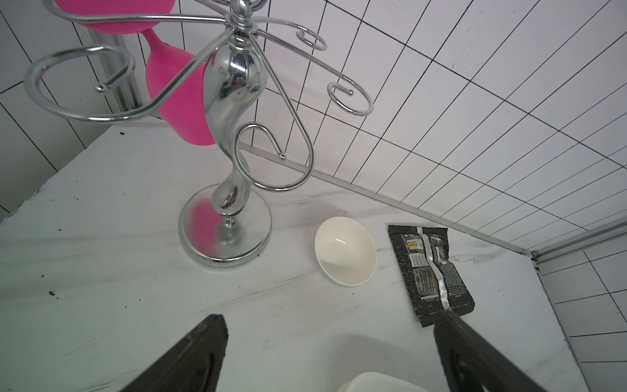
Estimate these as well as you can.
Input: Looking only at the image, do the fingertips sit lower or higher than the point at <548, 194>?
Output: Lower.
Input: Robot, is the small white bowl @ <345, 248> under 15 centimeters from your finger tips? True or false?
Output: False.
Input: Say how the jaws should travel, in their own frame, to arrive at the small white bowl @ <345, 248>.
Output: Right: 4.1 centimeters, down: 19.4 centimeters, forward: 28.5 centimeters.
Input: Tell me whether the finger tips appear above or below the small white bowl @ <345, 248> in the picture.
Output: Below.
